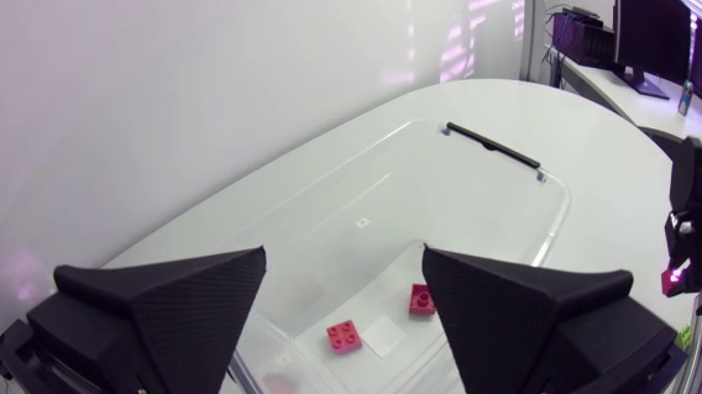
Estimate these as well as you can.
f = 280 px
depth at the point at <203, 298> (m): 0.066
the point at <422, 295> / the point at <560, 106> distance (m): 0.686
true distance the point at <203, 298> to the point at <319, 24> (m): 0.575
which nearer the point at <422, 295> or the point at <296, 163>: point at <422, 295>
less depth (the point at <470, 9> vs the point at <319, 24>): point at <319, 24>
